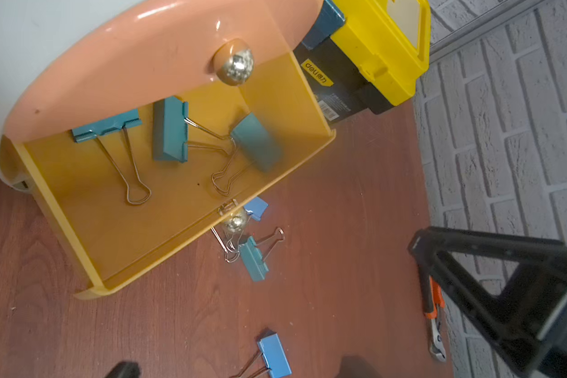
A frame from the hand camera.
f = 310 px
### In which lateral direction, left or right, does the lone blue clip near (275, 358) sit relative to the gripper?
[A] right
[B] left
A

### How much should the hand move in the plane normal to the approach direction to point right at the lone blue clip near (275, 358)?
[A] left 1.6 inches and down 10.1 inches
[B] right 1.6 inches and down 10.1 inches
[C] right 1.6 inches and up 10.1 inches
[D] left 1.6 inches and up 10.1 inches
B

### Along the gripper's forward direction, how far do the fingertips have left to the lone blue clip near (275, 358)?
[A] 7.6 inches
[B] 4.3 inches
A

